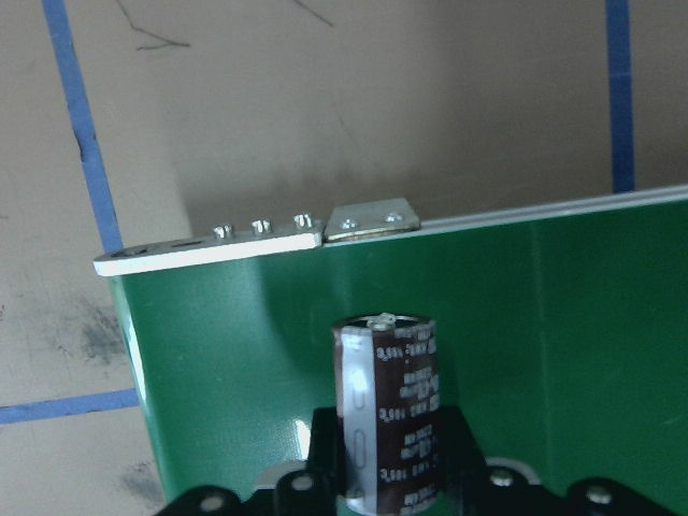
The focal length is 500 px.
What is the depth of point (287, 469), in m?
0.132
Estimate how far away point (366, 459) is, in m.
0.134
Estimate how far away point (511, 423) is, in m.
0.183
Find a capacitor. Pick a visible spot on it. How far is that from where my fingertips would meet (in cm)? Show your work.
Where the fingertips would meet: pixel (385, 438), depth ≈ 16.0 cm
Capacitor: pixel (385, 352), depth ≈ 13.1 cm
Ahead = object depth - fingertip depth = 13.1 - 16.0 = -2.9 cm
Right of the fingertips ≈ -0.2 cm
Down from the fingertips ≈ -3.3 cm
Distance = √(ahead² + right² + down²) = √((-2.9)² + (-0.2)² + (-3.3)²) = 4.4 cm
